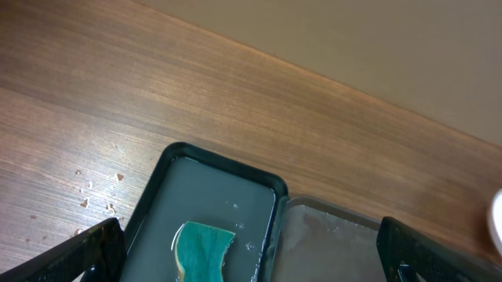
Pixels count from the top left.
whats the distance gripper tips -> the green sponge at (202, 240)
Round it. About 28 centimetres straight-line.
